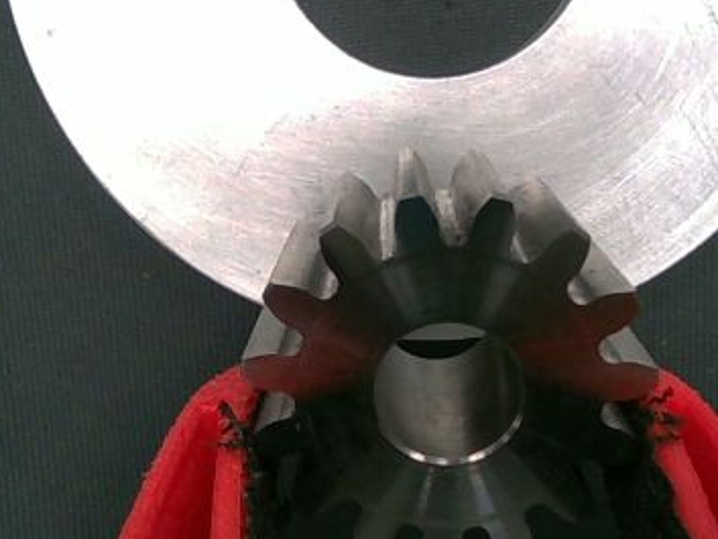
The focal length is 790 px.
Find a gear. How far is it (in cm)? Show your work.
Location: (454, 432)
Opposite edges: (301, 483), (588, 237)
Apparent size = sqrt((588 - 301)^2 + (483 - 237)^2) = 378 px
Real size ≈ 4.0 cm
Distance = focal length * real size / apparent size = 790 * 4.0 / 378 = 8.4 cm
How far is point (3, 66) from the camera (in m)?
0.13
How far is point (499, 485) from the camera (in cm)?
8.4
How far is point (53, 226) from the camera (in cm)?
13.7
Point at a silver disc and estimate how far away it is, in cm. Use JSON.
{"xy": [676, 80], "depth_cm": 12.6}
